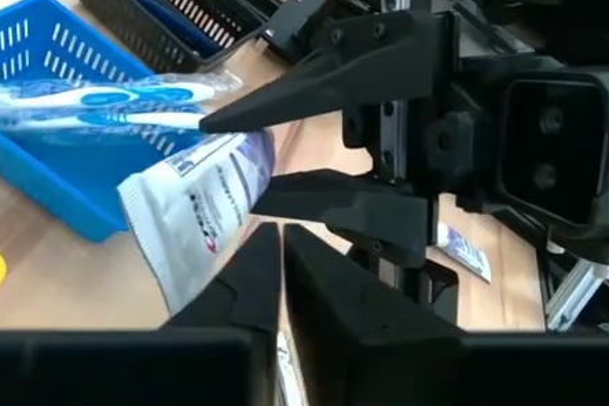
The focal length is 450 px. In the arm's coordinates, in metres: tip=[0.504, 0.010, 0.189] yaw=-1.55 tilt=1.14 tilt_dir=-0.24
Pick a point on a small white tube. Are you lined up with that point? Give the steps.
Small white tube: pixel (190, 197)
Spot straight below the gripper: below the image
Error right in the image ≈ -0.022 m
Error up in the image ≈ 0.014 m
Image right, in the arm's axes = (cos(yaw), sin(yaw)) = (cos(-1.55), sin(-1.55)) = (0.021, -1.000)
Image up, in the arm's axes = (-sin(yaw), cos(yaw)) = (1.000, 0.021)
Move = error right × image right + error up × image up = -0.022 × (0.021, -1.000) + 0.014 × (1.000, 0.021) = (0.014, 0.022) m
Goal = tip + move = (0.504, 0.010) + (0.014, 0.022) = (0.518, 0.032) m
Length of the move = √(0.014² + 0.022²) = 0.026 m
Lined up (within 0.02 m)? 0.026 ≥ 0.02, so no
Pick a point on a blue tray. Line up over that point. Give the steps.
Blue tray: pixel (32, 41)
Spot straight below the gripper: below the image
Error right in the image ≈ -0.101 m
Error up in the image ≈ 0.222 m
Image right, in the arm's axes = (cos(yaw), sin(yaw)) = (cos(-1.55), sin(-1.55)) = (0.021, -1.000)
Image up, in the arm's axes = (-sin(yaw), cos(yaw)) = (1.000, 0.021)
Move = error right × image right + error up × image up = -0.101 × (0.021, -1.000) + 0.222 × (1.000, 0.021) = (0.220, 0.106) m
Goal = tip + move = (0.504, 0.010) + (0.220, 0.106) = (0.724, 0.116) m
Length of the move = √(0.220² + 0.106²) = 0.244 m
Lined up before moving (within 0.02 m)? 0.244 ≥ 0.02, so no
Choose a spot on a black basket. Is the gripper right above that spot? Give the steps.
Black basket: pixel (175, 14)
Spot straight below the gripper: below the image
Error right in the image ≈ -0.004 m
Error up in the image ≈ 0.340 m
Image right, in the arm's axes = (cos(yaw), sin(yaw)) = (cos(-1.55), sin(-1.55)) = (0.021, -1.000)
Image up, in the arm's axes = (-sin(yaw), cos(yaw)) = (1.000, 0.021)
Move = error right × image right + error up × image up = -0.004 × (0.021, -1.000) + 0.340 × (1.000, 0.021) = (0.340, 0.011) m
Goal = tip + move = (0.504, 0.010) + (0.340, 0.011) = (0.844, 0.021) m
Length of the move = √(0.340² + 0.011²) = 0.340 m
Lined up (within 0.02 m)? 0.340 ≥ 0.02, so no
